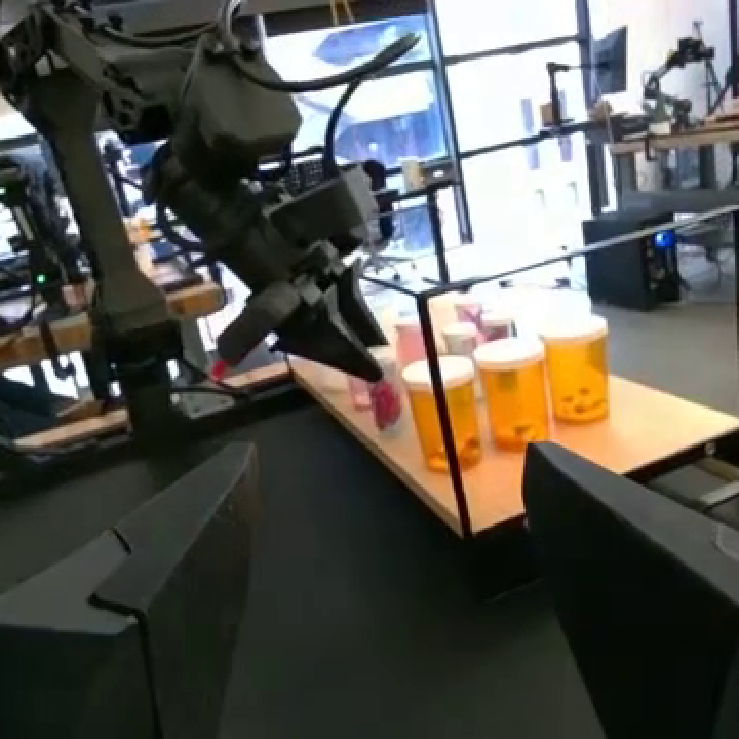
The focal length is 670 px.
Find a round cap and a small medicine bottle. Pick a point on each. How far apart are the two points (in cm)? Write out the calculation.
Round cap: at (581, 329), depth ~ 44.6 cm
Small medicine bottle: at (508, 358), depth ~ 42.7 cm
Offset in the image plane ~ 5.8 cm
Depth offset = 44.6 - 42.7 = 1.9 cm
Total distance = sqrt(offset in the image plane**2 + depth offset**2) = sqrt(5.8**2 + 1.9**2) = 6.1 cm
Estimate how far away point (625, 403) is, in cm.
47.5
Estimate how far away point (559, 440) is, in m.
0.447
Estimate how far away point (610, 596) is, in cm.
7.9
